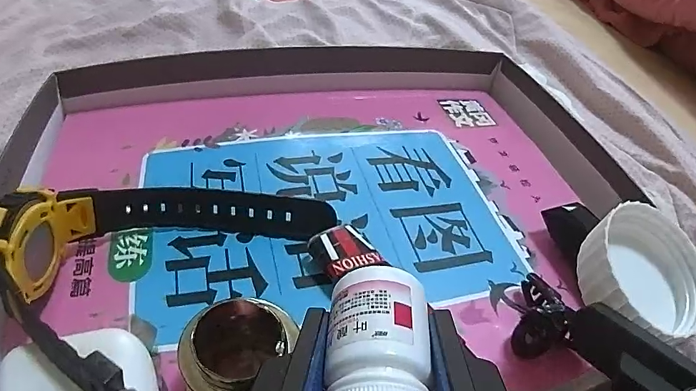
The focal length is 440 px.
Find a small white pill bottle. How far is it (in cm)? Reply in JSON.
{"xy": [377, 347], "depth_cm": 9.6}
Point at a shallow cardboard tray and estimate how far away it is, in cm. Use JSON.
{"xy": [276, 65], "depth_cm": 25.0}
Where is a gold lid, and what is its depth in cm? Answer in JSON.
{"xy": [236, 347], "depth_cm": 11.7}
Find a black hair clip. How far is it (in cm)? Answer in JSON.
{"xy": [540, 318], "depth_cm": 15.4}
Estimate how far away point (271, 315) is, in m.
0.117
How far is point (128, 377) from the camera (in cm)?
10.6
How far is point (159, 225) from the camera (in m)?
0.169
